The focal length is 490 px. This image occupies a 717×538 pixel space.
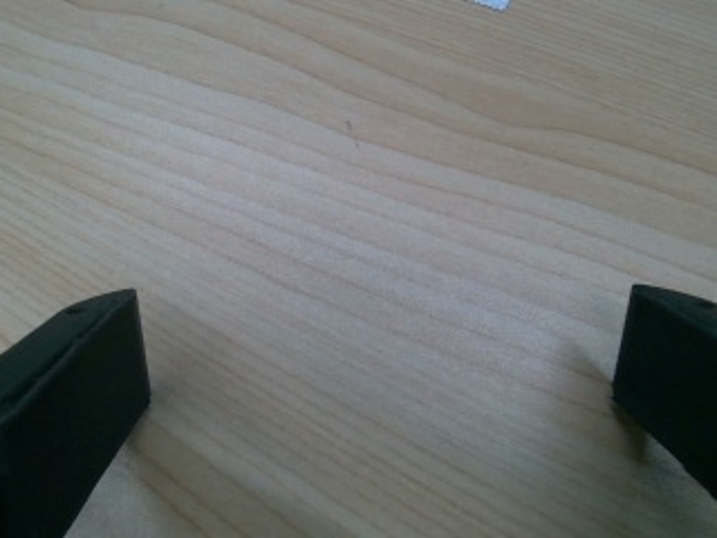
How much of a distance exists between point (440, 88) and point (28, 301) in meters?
0.113

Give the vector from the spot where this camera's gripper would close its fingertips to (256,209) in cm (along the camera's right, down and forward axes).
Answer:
(-2.8, -2.0, 0.1)

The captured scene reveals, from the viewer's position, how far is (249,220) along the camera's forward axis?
112 mm

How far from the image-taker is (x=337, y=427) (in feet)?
0.304

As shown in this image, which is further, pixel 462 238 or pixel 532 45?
pixel 532 45

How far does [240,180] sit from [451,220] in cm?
5.1

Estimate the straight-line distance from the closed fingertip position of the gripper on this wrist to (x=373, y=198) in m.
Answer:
0.023

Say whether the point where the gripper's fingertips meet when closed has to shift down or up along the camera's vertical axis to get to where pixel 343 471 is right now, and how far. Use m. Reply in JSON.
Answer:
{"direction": "down", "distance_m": 0.031}

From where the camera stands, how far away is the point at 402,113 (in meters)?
0.129

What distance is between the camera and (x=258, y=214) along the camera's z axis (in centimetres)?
11.3

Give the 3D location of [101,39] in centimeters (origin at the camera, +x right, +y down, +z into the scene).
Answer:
(-7.5, -6.7, 13.9)

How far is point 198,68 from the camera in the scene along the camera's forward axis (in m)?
0.134

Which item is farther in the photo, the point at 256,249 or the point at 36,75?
the point at 36,75

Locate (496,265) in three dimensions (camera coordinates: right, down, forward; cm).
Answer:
(3.0, -0.1, 10.9)

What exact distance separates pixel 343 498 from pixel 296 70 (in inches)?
4.27

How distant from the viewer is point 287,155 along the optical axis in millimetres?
121

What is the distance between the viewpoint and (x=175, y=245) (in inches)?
4.29

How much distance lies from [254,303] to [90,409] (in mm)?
44

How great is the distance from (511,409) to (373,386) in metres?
0.027

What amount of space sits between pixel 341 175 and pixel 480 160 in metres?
0.035

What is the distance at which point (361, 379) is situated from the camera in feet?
0.318

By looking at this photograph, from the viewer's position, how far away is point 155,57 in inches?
5.34

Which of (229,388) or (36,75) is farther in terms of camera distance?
(36,75)

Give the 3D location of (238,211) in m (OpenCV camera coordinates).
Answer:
(-0.028, -0.013, 0.114)

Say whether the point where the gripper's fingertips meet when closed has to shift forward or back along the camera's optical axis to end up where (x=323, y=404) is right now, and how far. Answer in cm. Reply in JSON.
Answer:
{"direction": "back", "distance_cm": 1.8}
